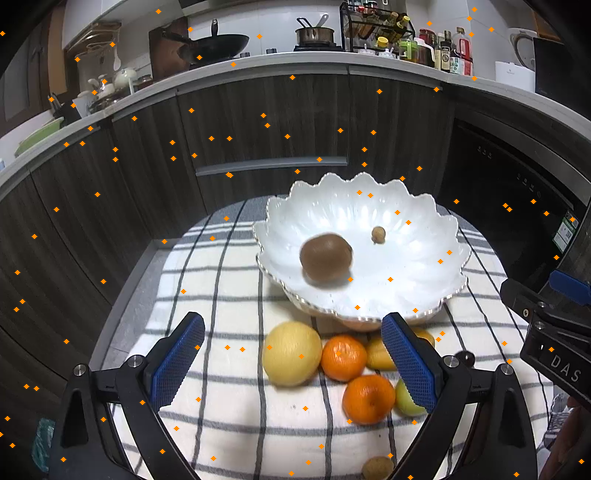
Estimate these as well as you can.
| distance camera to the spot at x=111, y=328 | 70 cm |
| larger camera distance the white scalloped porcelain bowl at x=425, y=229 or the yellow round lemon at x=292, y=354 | the white scalloped porcelain bowl |
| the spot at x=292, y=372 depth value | 18 cm |
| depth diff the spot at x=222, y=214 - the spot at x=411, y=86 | -11 cm |
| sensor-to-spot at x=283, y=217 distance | 33 cm |
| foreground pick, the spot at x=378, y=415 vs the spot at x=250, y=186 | the spot at x=378, y=415 |
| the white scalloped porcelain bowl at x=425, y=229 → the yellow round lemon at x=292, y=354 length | 27 cm |
